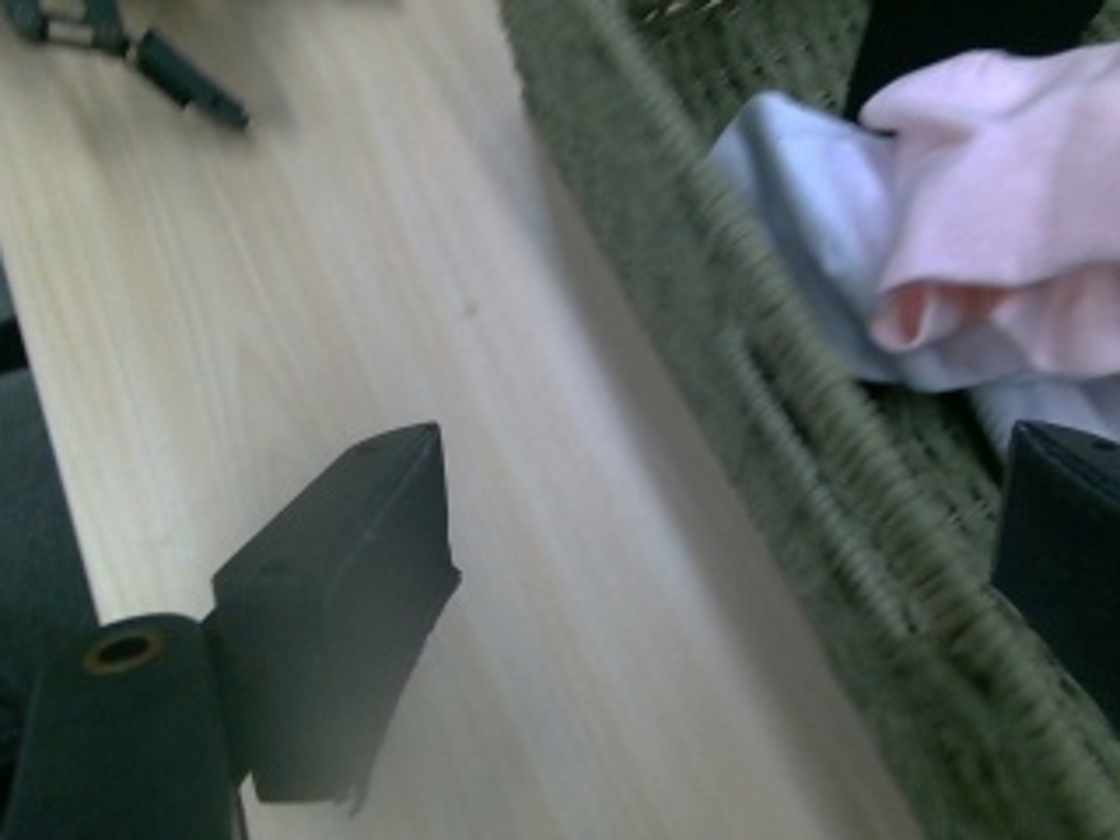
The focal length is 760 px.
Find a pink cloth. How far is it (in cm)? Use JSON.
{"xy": [1104, 253], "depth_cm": 18.3}
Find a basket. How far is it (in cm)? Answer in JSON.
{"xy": [862, 470], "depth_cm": 13.1}
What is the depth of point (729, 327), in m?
0.178
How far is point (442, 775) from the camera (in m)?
0.227
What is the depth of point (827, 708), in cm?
22.6
